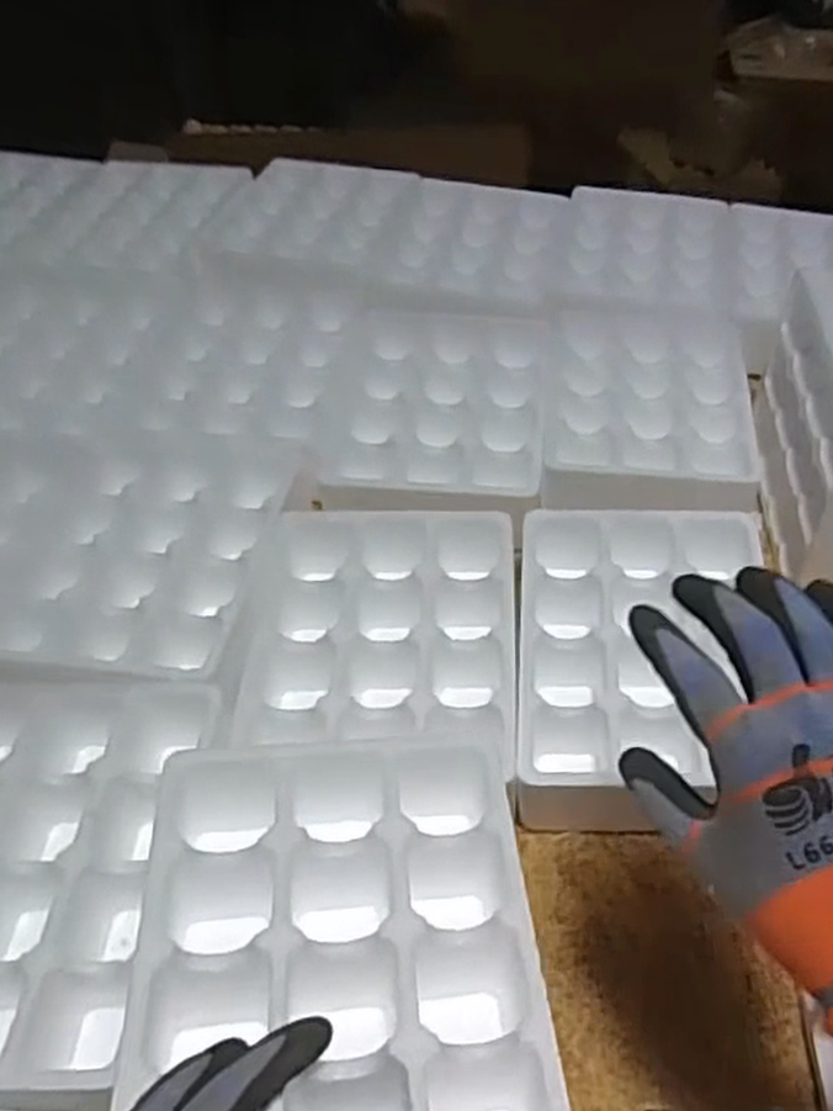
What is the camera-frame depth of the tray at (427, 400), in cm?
86.1
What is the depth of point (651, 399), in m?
0.860
